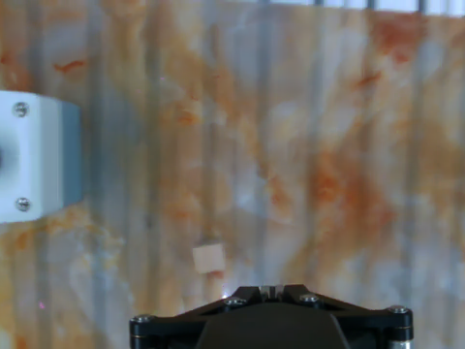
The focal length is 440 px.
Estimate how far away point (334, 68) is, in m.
0.349
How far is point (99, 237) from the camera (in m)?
0.348
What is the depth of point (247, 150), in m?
0.351
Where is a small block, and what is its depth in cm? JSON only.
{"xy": [208, 255], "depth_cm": 35.8}
